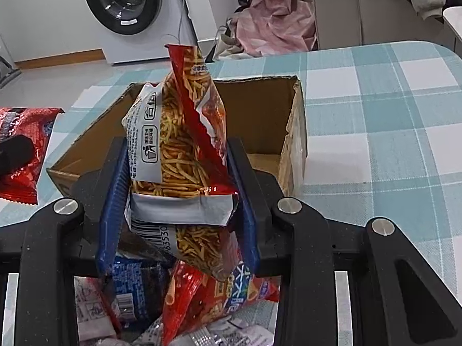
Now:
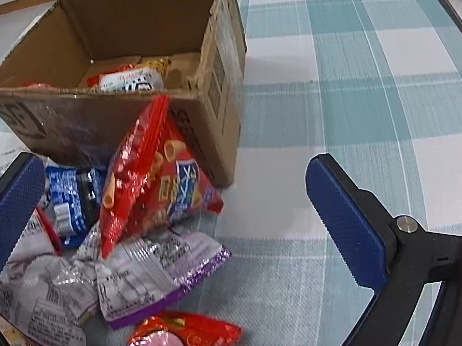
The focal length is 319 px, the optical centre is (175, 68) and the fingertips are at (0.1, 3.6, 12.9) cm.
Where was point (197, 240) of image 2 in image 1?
[257, 334]
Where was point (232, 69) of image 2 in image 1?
[298, 175]
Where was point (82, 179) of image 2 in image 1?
[147, 272]
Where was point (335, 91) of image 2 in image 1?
[386, 191]
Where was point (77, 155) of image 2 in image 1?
[143, 246]
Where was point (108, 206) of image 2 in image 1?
[169, 304]
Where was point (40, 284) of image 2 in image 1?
out of view
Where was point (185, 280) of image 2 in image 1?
out of view
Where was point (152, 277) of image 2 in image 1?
out of view
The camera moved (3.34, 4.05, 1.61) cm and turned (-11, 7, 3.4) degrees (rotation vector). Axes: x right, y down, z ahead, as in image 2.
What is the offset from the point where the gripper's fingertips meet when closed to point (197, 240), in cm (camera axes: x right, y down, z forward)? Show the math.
Same point in image 1: (257, 334)
Lens distortion: too large to triangulate
Depth by eye ≈ 19.8 cm
Right of the camera ≈ 1.6 cm
Down from the camera ≈ 12.0 cm
Offset = (right, down, depth) − fingertips = (1.6, 12.0, 19.8) − (0.1, 3.6, 12.9) = (1.5, 8.4, 6.9) cm
Between the fingers? no
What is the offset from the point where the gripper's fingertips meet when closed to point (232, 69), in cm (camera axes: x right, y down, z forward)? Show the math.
Same point in image 1: (298, 175)
Lens distortion: too large to triangulate
Depth by eye ≈ 26.9 cm
Right of the camera = (x − centre x) × depth / focal length = (232 − 175) × 26.9 / 319 = 4.8 cm
Down from the camera = (y − centre y) × depth / focal length = (69 − 68) × 26.9 / 319 = 0.1 cm
Offset = (right, down, depth) − fingertips = (4.8, 0.1, 26.9) − (0.1, 3.6, 12.9) = (4.7, -3.5, 14.0) cm
Between the fingers? no
